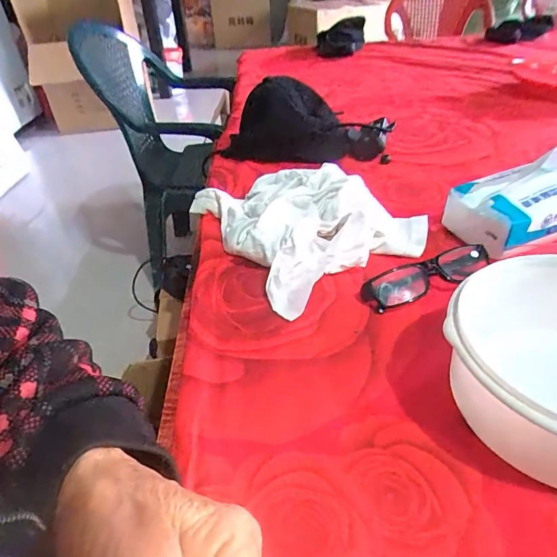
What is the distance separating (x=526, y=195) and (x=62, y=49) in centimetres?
244.1

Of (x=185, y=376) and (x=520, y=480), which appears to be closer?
(x=520, y=480)

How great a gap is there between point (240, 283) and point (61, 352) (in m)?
0.203

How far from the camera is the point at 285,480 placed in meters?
0.274

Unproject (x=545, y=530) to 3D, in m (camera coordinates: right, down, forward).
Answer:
(0.156, 0.147, 0.241)

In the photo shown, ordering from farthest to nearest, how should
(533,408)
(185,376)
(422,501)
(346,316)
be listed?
(346,316), (185,376), (422,501), (533,408)

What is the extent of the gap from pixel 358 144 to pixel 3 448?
2.083ft

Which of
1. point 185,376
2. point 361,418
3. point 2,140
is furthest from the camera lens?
point 2,140

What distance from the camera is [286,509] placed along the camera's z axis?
10.23 inches

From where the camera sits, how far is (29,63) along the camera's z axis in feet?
7.290

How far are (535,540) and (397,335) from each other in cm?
17.2

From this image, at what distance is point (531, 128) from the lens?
30.49 inches

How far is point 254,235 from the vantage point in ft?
1.482

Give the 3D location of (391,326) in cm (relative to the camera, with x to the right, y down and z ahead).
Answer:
(10.4, 4.4, 38.0)

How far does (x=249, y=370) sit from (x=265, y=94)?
53.5 centimetres

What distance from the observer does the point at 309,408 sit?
1.040ft

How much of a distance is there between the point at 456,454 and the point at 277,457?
122mm

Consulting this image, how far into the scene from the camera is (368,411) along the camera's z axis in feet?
1.026

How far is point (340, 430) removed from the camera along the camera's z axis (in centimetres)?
30.1

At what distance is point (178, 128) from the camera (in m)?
0.903

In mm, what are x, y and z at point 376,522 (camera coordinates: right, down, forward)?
(60, 149, 252)

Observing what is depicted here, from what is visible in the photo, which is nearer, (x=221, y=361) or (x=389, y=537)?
(x=389, y=537)

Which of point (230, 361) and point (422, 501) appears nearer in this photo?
point (422, 501)
